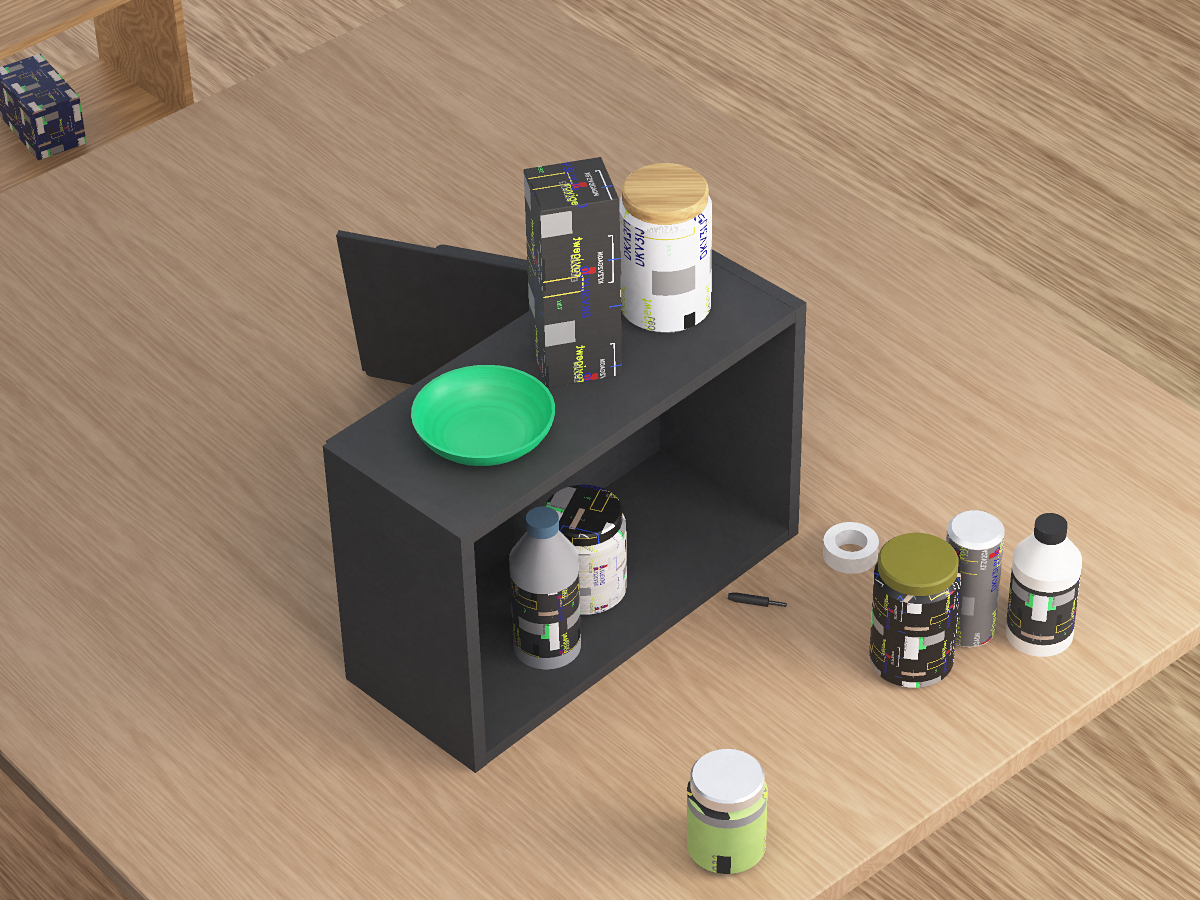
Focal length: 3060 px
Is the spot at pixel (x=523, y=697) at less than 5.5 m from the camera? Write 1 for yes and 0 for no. 1
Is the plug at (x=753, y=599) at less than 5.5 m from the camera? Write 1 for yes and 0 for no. 1
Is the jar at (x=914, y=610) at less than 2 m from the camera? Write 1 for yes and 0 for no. 0
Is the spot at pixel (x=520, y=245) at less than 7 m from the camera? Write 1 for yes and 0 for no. 1
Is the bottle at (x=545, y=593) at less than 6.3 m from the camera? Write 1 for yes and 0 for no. 1
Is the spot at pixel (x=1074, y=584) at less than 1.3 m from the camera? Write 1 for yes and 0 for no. 0
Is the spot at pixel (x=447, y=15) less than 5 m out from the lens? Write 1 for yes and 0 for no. 1
